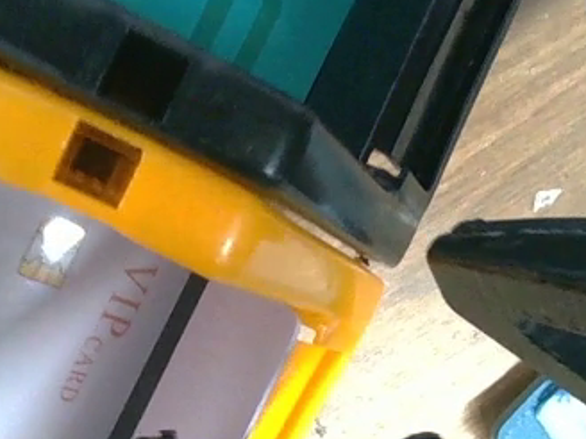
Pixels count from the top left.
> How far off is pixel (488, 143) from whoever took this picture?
16.7 cm
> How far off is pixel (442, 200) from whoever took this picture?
16.5 cm
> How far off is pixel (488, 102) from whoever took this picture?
16.6 cm
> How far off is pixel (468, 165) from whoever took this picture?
16.6 cm
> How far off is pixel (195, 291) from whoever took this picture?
13.8 cm
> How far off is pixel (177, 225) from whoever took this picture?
7.2 cm
